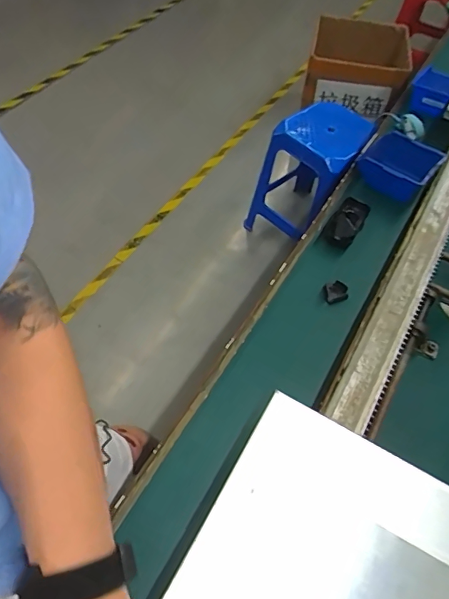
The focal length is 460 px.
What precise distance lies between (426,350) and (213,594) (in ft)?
1.646

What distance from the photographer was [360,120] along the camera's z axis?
1.457m

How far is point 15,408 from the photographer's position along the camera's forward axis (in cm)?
29.5

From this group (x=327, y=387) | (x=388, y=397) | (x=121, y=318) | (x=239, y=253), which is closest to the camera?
(x=327, y=387)

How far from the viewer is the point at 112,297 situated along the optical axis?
1.558 m

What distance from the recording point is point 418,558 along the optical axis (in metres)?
0.449

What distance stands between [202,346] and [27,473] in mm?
1062

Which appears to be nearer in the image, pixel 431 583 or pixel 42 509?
pixel 42 509

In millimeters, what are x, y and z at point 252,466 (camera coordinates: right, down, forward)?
(30, 177, 490)

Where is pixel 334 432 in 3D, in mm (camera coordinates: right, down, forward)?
(123, 148, 516)

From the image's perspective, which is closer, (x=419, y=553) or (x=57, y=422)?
(x=57, y=422)

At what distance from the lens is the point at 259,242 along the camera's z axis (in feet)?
5.623

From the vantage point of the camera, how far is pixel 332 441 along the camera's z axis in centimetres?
50.8

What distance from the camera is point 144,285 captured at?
5.229 ft

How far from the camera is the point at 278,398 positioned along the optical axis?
1.772 feet

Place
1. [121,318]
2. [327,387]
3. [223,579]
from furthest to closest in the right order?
[121,318]
[327,387]
[223,579]

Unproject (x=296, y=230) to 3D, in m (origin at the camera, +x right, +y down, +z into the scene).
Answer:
(0.238, -0.230, 1.538)

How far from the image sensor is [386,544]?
0.454m

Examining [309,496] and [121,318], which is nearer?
[309,496]

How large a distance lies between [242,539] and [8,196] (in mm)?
374

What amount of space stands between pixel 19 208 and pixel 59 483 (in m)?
0.174

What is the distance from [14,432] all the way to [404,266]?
2.005 ft

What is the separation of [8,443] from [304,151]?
1333 millimetres
